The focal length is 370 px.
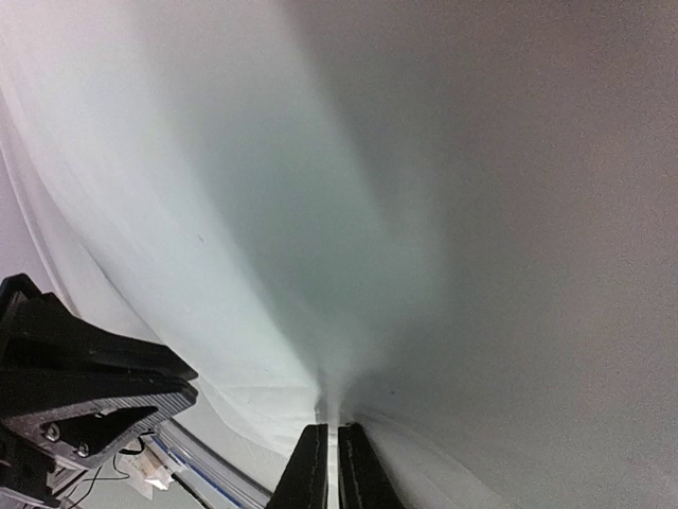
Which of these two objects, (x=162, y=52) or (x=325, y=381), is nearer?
(x=162, y=52)

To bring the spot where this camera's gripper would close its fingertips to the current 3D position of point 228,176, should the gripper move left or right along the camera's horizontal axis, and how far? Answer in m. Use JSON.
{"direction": "left", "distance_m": 0.026}

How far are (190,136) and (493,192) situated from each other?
7.0 centimetres

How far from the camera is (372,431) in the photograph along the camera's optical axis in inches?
3.84

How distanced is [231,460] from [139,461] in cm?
61.8

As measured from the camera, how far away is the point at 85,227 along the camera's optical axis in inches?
7.51

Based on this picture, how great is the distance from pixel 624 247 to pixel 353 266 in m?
0.048

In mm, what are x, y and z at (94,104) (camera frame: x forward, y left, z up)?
(109, 88, 56)

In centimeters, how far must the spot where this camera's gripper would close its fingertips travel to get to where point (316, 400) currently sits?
1.6

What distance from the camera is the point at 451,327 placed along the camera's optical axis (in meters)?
0.064

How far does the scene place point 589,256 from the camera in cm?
4.4

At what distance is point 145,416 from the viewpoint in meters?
0.126

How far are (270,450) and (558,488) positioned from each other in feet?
0.474

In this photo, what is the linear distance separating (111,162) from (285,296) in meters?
0.091

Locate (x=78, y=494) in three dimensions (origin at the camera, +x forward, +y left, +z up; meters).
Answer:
(0.578, 0.586, -0.555)

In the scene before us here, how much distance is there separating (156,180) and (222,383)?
0.313 feet

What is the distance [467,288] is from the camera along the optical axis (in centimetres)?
5.8

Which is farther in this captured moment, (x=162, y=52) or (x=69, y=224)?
(x=69, y=224)

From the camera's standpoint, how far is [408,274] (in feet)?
0.209

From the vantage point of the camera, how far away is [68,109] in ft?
0.427

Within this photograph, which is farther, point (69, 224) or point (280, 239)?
point (69, 224)

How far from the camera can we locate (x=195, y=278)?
0.380ft

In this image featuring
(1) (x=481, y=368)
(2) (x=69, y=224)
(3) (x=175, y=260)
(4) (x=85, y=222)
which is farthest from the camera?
(2) (x=69, y=224)

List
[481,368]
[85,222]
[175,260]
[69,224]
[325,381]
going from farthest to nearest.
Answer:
[69,224] > [85,222] > [175,260] > [325,381] > [481,368]

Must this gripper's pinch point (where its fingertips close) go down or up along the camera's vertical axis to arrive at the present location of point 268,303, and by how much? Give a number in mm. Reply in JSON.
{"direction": "up", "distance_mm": 38}

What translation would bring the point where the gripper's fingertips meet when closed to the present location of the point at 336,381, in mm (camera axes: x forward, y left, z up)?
(0, 1, 17)

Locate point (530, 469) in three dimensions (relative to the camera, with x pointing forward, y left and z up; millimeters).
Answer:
(69, -49, -52)
